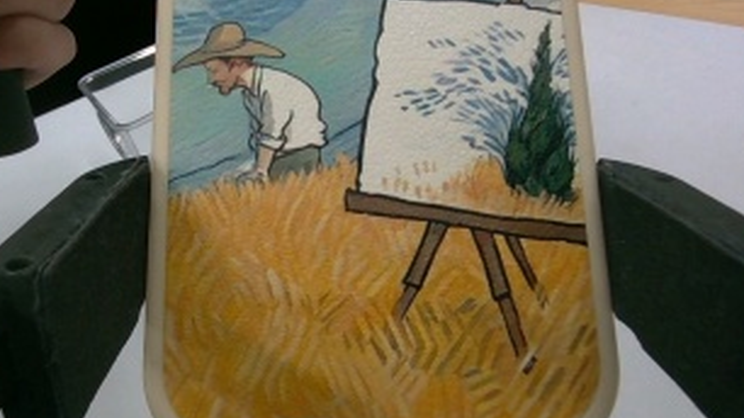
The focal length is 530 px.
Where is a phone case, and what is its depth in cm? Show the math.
Pixel: (378, 295)
Endpoints: (154, 151), (592, 151)
Size in pixels = 592 - 154 = 438 px
Physical size ~ 7.3 cm
Depth = focal length * physical size / size in pixels = 530 * 7.3 / 438 = 8.8 cm
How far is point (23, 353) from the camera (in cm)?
6.2
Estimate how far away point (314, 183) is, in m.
0.09
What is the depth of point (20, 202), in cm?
36.9
